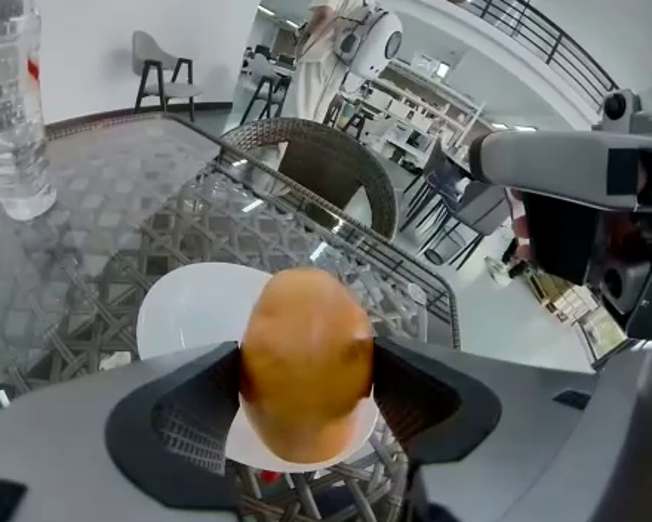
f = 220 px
depth from camera for the spot at (451, 180)
Reply in plain English.
Answer:
The distance from the camera to the spot at (451, 180) is 1641 mm.
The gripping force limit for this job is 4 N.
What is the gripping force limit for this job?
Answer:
The gripping force limit is 4 N.
how far past the spot at (237, 242) is the spot at (231, 200), depth-wise
Reply in plain English.
Answer:
Measured from the camera, the spot at (231, 200) sits behind the spot at (237, 242) by 37 mm.
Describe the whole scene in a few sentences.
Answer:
A gripper with black-padded jaws holds a rounded orange-brown item over a white plate on a glass-topped woven table. A clear bottle stands at the left, and a woven chair is on the far side of the table. Behind it is a bright room with more chairs, shelves, a white robot-like machine and a curved balcony railing.
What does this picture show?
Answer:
It shows a gripper holding a rounded orange-brown item above a white plate on a glass-topped woven table.
